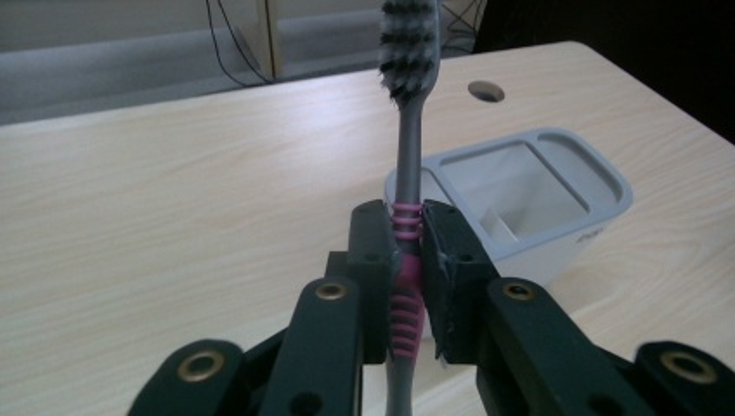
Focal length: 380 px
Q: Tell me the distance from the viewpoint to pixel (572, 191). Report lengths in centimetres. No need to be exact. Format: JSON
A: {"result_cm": 23}
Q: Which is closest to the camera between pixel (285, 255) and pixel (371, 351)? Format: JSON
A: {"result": "pixel (371, 351)"}
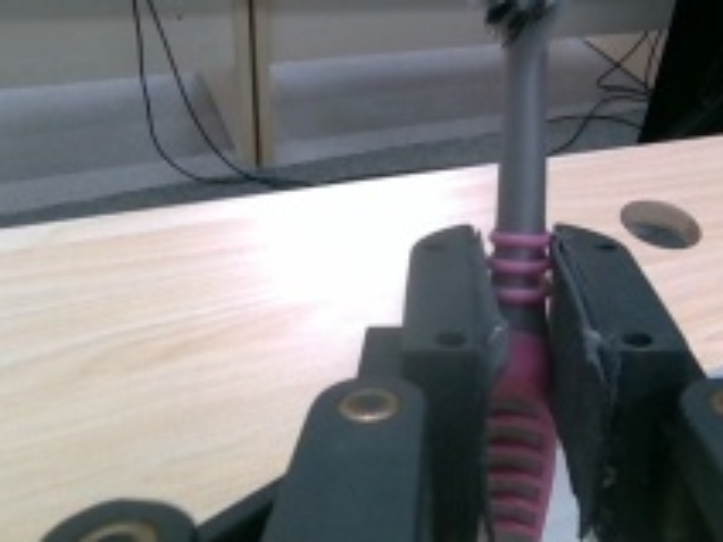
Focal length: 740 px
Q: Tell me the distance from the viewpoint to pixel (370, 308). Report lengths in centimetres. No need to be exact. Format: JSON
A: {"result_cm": 37}
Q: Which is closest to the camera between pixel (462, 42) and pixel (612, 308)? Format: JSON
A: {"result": "pixel (612, 308)"}
